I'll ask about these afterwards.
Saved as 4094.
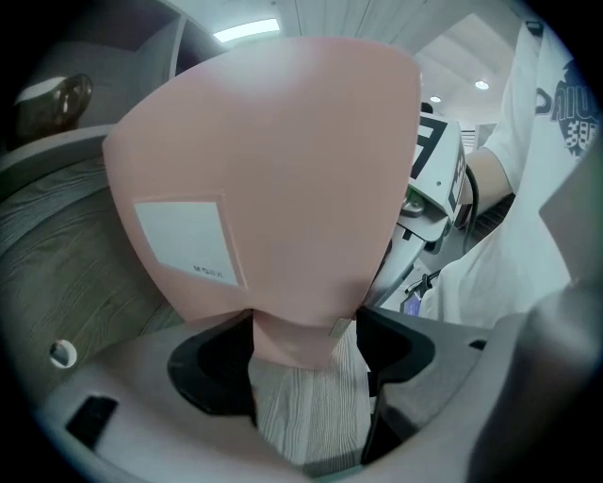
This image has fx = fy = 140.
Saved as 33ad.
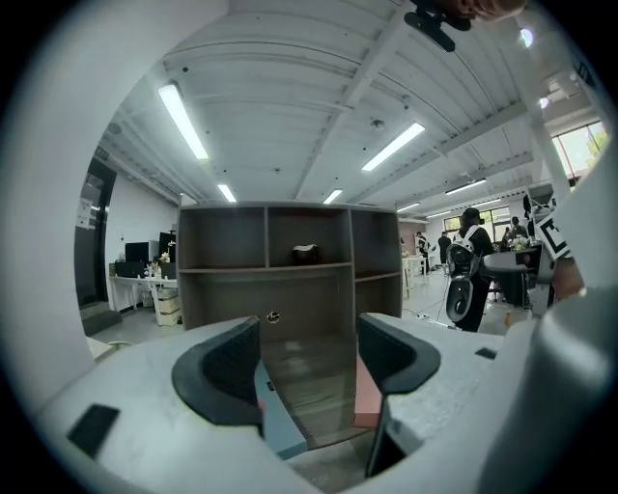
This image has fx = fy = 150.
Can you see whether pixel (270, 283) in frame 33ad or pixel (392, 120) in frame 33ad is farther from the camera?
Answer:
pixel (392, 120) in frame 33ad
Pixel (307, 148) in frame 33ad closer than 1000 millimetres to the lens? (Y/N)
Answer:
N
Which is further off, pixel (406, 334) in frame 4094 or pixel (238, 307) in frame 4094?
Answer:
pixel (238, 307) in frame 4094
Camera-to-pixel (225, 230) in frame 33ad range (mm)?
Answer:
571
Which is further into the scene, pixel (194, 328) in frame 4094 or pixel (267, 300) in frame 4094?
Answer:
pixel (267, 300) in frame 4094
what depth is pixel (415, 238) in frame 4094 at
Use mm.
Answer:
101
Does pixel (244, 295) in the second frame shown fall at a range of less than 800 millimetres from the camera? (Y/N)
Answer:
Y
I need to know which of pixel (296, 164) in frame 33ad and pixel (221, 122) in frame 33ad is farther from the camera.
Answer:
pixel (296, 164) in frame 33ad
